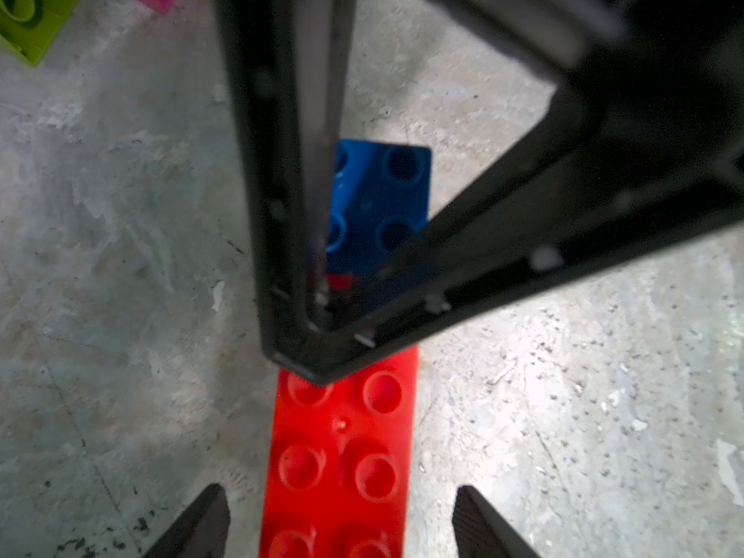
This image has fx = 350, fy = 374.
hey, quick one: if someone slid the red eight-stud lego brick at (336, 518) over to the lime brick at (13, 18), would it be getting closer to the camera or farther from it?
Farther.
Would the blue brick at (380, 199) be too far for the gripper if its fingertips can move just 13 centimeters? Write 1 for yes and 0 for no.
0
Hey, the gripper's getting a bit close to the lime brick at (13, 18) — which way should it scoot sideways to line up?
Left.
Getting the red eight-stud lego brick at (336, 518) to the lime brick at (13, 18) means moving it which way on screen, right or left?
Left.
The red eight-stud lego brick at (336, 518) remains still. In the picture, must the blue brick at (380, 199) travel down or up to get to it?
Down.
